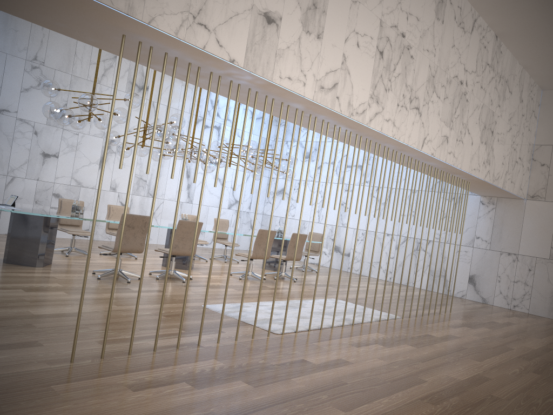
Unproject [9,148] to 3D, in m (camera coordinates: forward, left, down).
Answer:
(10.16, 5.65, -1.24)

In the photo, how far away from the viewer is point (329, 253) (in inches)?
558

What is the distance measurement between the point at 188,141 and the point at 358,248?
10088mm

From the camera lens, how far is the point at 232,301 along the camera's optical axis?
6774mm

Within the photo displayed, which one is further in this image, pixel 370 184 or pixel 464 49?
pixel 464 49

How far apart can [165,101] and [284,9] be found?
9044mm

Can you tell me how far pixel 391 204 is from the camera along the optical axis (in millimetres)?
13003

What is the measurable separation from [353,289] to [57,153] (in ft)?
23.9

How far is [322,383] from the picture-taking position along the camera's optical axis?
390 centimetres

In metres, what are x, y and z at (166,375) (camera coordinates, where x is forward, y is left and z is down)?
(3.55, 0.81, 1.25)

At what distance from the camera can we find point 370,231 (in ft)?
43.8

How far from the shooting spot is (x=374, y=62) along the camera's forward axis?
5.61 metres

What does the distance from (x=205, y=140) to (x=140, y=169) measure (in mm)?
2321

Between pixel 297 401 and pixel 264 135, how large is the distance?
42.4 feet

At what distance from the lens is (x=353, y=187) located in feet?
19.8

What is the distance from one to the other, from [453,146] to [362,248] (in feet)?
20.7

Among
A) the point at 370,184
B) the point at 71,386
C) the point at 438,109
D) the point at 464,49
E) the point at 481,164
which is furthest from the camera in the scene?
the point at 481,164

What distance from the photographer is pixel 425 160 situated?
7.49 meters

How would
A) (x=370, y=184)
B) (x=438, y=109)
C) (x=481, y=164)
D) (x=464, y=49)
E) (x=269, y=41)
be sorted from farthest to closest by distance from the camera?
1. (x=481, y=164)
2. (x=464, y=49)
3. (x=438, y=109)
4. (x=370, y=184)
5. (x=269, y=41)

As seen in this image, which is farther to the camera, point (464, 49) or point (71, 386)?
point (464, 49)

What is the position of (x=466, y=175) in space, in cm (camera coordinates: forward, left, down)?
(852, -338, -56)

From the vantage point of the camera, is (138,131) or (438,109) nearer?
(138,131)

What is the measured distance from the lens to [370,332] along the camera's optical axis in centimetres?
615
